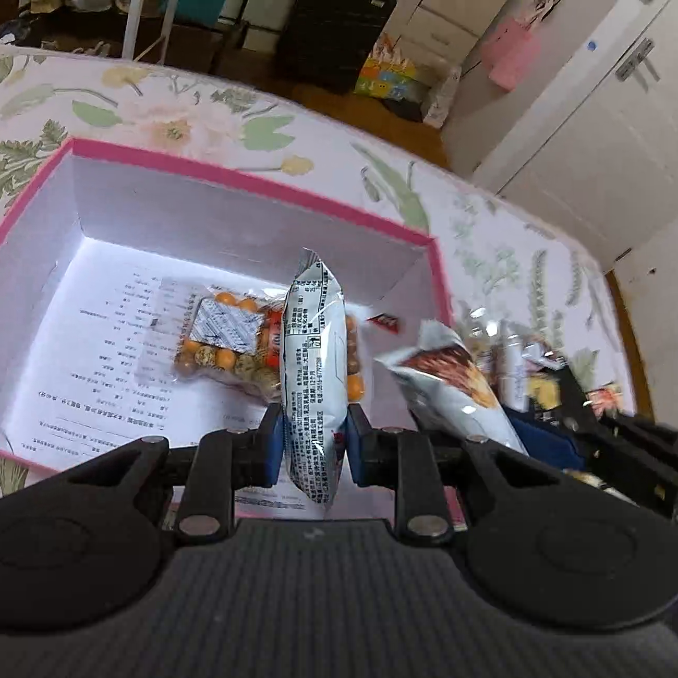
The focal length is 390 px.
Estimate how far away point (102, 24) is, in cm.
100.4
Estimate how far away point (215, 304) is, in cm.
29.5
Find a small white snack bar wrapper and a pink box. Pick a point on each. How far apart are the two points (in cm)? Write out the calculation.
Small white snack bar wrapper: pixel (313, 351), depth ≈ 14.2 cm
Pink box: pixel (128, 205), depth ≈ 27.0 cm
Difference in the image plane ≈ 17.5 cm
Depth difference = 27.0 − 14.2 = 12.8 cm
Total distance = √(difference in the image plane² + depth difference²) = √(17.5² + 12.8²) = 21.7 cm
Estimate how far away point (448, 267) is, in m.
0.440
